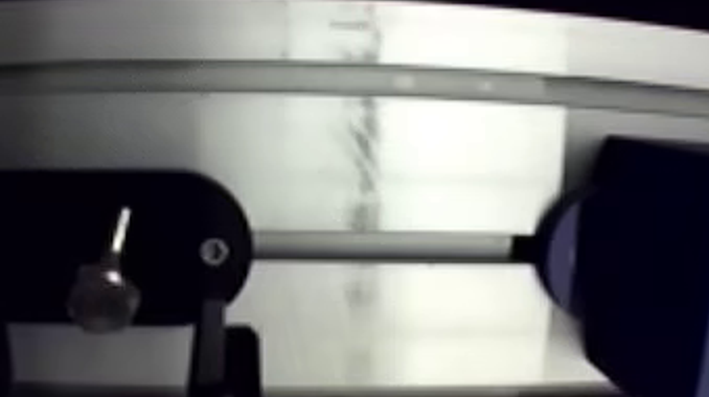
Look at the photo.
**Camera distance of point (406,195)?**
24.2 centimeters

**Camera distance of point (120,308)?**
18.0 centimeters

**Camera distance of point (415,84)?**
24.5 centimeters

**Camera distance of point (423,324)?**
24.8 centimeters

**Camera distance of point (80,40)?**
22.2 centimeters

**Camera distance of point (578,124)?**
24.6 centimeters

